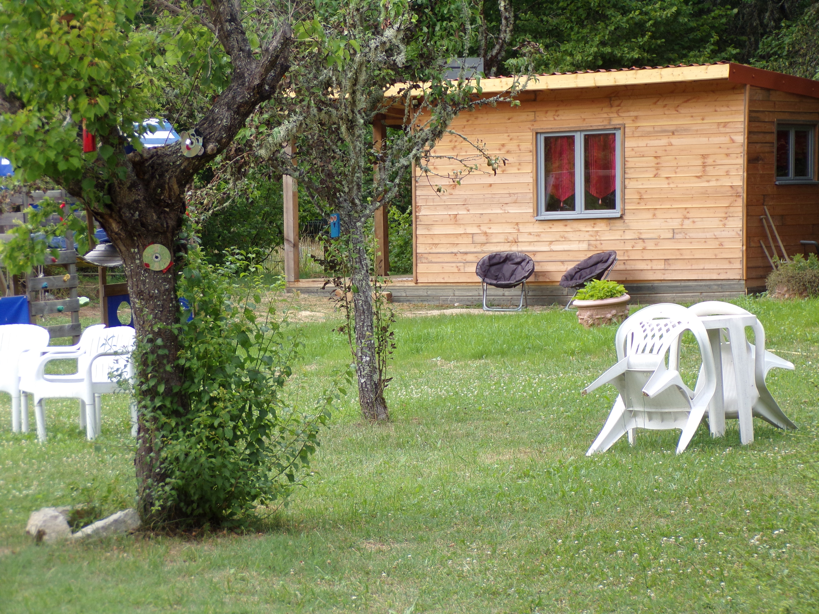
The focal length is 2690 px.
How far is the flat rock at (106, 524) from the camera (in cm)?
1145.0
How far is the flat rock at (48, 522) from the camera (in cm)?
1135.0
